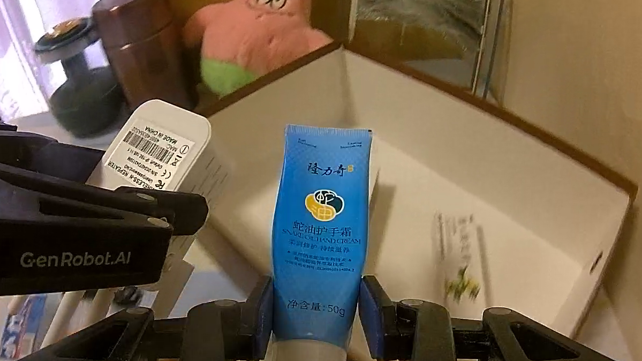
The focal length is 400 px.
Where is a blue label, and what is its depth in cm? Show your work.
Pixel: (322, 199)
Opposite edges: (273, 233), (367, 239)
Size in the image = sqrt((367 - 273)**2 + (239 - 233)**2) = 94 px
True size ~ 3.6 cm
Distance from the camera = focal length * true size / size in the image = 400 * 3.6 / 94 = 15.3 cm
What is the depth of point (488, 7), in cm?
43.2
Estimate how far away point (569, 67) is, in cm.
34.6
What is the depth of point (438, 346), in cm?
7.5
